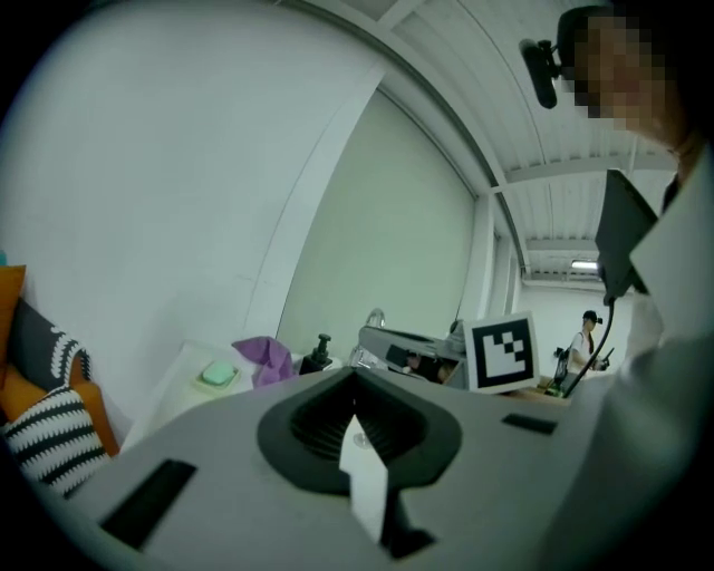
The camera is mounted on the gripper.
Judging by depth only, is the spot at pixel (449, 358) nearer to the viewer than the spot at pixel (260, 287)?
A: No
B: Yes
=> B
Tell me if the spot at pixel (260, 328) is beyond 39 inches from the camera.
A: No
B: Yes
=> A
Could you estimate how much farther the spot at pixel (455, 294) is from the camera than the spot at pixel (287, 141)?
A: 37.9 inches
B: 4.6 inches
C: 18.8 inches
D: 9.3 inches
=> A
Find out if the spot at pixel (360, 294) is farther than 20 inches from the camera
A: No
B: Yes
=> B
